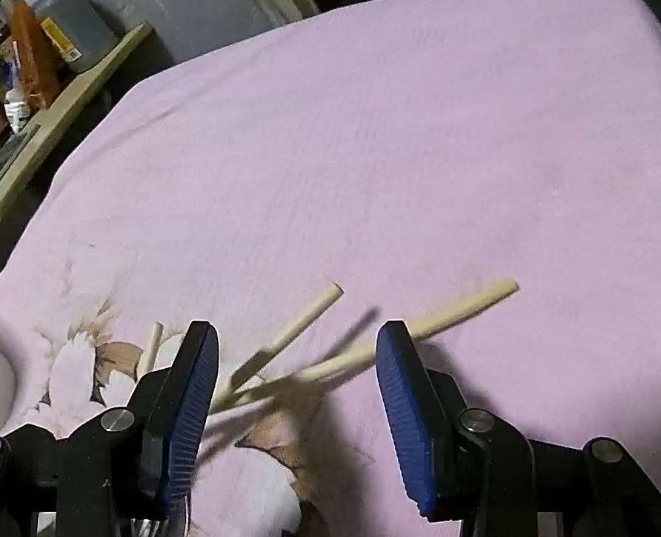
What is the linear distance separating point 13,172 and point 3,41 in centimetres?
41.0

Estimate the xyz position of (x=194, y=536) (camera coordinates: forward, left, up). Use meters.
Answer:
(0.126, 0.042, -0.089)

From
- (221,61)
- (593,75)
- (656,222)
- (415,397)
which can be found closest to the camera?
(415,397)

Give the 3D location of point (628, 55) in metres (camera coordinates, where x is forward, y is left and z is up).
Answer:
(0.157, -0.138, 0.090)

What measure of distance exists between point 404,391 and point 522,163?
0.106 m

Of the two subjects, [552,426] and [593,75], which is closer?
[552,426]

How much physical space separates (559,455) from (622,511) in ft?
0.063

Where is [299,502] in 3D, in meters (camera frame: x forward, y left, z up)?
(0.123, 0.008, -0.070)

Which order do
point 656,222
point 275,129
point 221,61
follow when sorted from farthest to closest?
point 221,61, point 275,129, point 656,222

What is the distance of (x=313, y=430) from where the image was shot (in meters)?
0.136

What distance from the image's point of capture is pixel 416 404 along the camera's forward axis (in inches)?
3.37

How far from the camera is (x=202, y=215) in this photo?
22.0 cm

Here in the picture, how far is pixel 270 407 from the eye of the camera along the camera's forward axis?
14.6 centimetres

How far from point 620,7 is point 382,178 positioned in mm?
165

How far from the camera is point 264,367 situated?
156mm

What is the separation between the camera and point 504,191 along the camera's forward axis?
15.2cm

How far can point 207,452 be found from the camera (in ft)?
0.474

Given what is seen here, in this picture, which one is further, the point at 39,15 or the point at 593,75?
the point at 39,15

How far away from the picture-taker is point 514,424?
0.364 feet

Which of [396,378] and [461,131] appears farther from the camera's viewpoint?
[461,131]

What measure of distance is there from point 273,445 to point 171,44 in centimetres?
72.9

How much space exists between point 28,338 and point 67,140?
445 millimetres

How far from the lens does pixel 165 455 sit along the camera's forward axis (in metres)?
0.074
